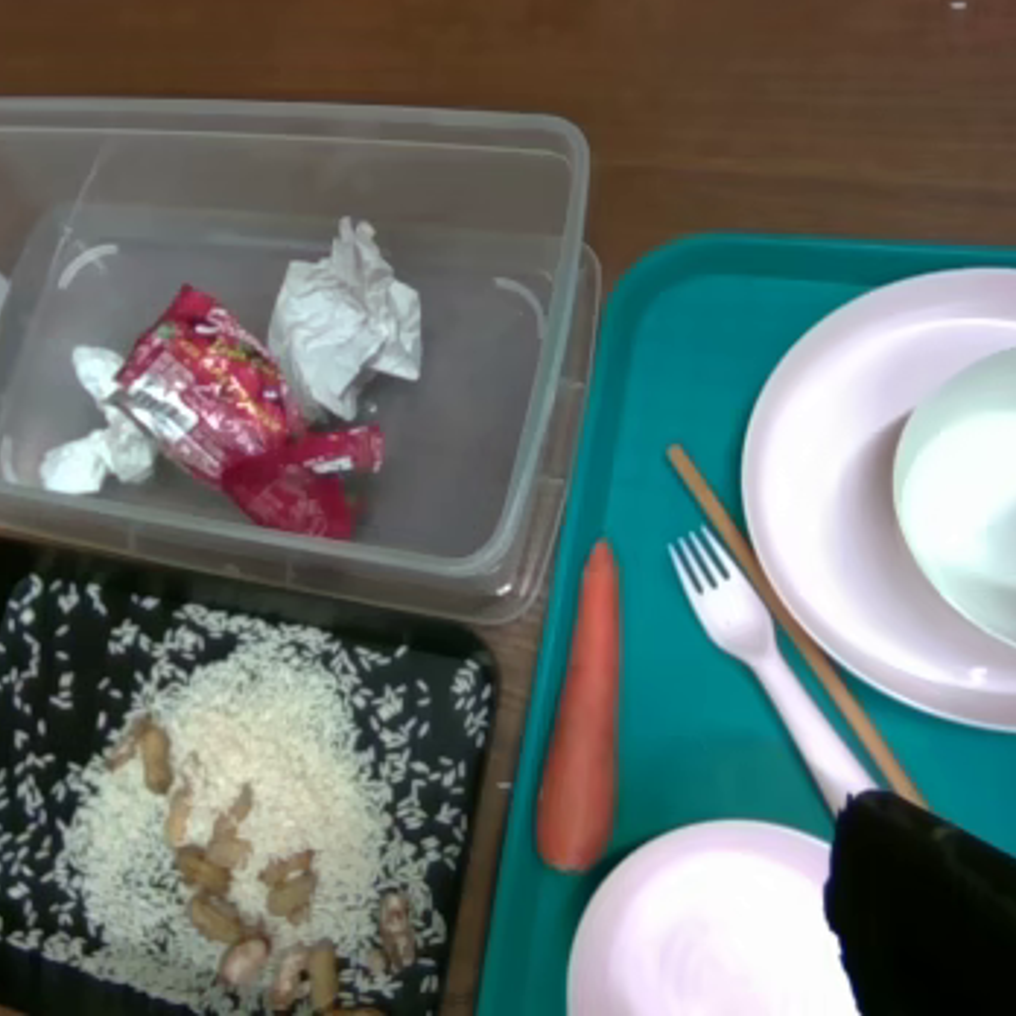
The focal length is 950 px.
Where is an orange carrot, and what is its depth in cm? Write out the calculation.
Location: (576, 795)
Edge pixels: (570, 871), (600, 543)
Span in pixels = sqrt((600 - 570)^2 + (871 - 543)^2) = 329 px
Real span: about 13.1 cm
Distance = focal length * real span / span in pixels = 950 * 13.1 / 329 = 37.8 cm
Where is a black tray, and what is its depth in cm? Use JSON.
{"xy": [7, 973], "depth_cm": 41.8}
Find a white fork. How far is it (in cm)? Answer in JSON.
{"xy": [725, 605], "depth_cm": 38.3}
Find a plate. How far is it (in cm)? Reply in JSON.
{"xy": [894, 343], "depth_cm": 39.7}
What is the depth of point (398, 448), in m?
0.45
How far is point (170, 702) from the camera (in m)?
0.44
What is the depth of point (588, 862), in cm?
35.8
